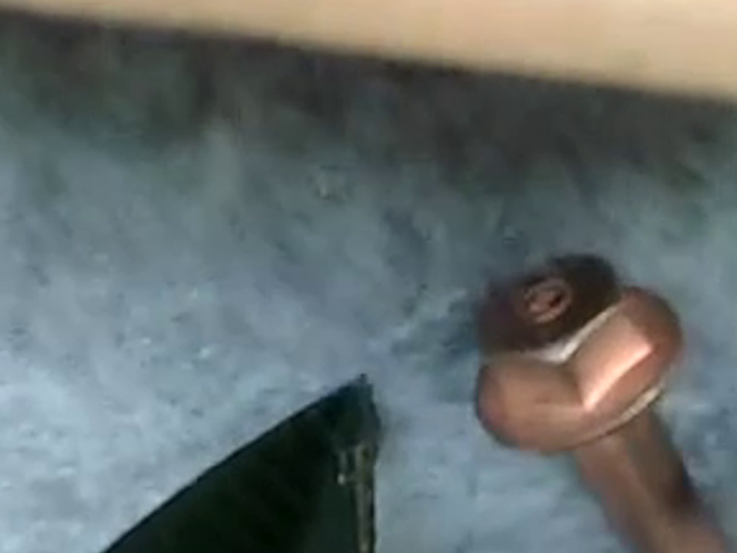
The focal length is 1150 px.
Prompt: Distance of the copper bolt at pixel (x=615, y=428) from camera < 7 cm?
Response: No.

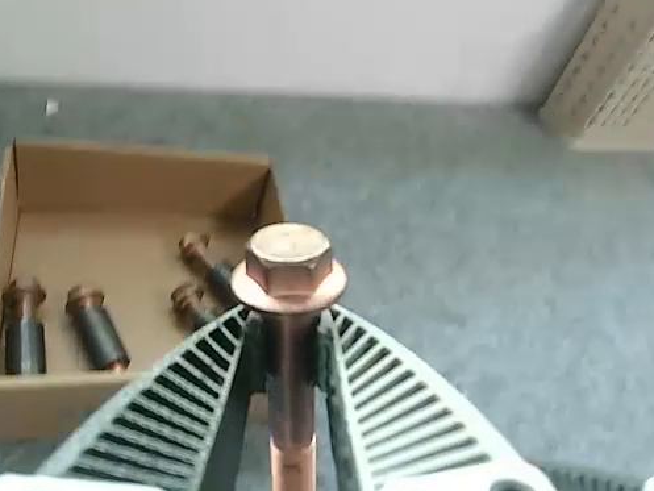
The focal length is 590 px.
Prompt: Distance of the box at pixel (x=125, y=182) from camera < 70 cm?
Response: Yes.

